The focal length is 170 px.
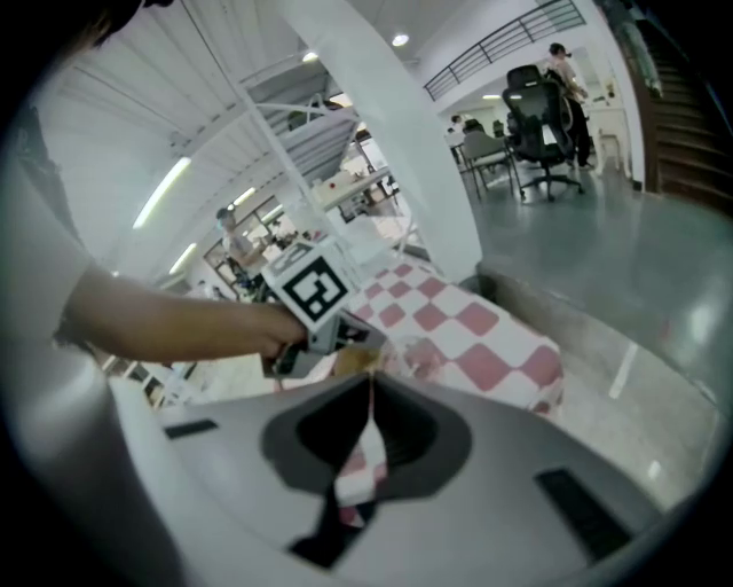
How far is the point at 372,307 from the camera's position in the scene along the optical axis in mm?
553

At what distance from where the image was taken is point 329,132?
2.957ft

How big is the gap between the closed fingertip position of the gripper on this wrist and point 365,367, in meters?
0.303

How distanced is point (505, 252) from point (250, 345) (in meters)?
1.373

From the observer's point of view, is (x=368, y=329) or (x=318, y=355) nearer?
(x=318, y=355)

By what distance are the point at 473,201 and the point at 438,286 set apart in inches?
84.48

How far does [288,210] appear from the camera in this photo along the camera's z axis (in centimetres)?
455.2

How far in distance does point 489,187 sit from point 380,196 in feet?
13.337

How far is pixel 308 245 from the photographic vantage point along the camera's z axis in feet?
0.572

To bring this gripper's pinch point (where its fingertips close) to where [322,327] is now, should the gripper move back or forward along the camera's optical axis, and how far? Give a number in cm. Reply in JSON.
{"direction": "forward", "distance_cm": 7.0}

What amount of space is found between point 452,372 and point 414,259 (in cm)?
150.5

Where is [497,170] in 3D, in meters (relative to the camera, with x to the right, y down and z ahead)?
(2.341, -2.204, 2.433)

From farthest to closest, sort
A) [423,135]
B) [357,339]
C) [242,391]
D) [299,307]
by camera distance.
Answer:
1. [242,391]
2. [423,135]
3. [357,339]
4. [299,307]

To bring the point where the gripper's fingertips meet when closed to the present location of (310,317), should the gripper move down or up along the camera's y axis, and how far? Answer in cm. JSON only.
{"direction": "up", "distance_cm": 2.4}

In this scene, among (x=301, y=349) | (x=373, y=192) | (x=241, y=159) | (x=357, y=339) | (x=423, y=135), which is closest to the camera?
(x=301, y=349)

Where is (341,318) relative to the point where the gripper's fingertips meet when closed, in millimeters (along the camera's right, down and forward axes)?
(-31, -16, 99)

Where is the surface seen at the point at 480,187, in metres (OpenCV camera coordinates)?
(1.652, -1.539, 2.173)

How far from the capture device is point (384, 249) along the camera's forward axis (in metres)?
1.058

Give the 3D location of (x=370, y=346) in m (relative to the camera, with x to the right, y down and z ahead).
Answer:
(-0.003, 0.086, 0.243)

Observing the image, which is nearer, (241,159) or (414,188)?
(414,188)

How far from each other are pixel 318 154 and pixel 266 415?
5.529 feet

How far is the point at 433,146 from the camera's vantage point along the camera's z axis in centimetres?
64.7

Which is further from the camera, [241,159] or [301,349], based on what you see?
[241,159]

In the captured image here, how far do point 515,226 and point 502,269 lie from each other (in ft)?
2.150

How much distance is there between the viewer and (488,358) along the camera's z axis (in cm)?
25.2

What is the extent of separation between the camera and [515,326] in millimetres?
260

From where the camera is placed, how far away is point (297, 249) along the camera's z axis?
181 millimetres
